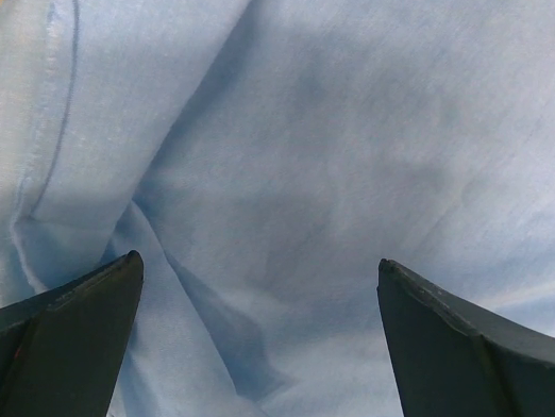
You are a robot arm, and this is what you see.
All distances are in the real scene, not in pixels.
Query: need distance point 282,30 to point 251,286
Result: About 10.0 cm.
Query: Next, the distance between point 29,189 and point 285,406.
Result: About 14.8 cm.
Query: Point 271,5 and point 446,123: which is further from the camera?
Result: Point 446,123.
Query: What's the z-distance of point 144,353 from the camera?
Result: About 16.0 cm.
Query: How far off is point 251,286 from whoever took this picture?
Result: About 17.6 cm.
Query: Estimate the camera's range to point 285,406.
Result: About 19.8 cm.
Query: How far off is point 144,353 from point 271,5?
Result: About 13.5 cm.
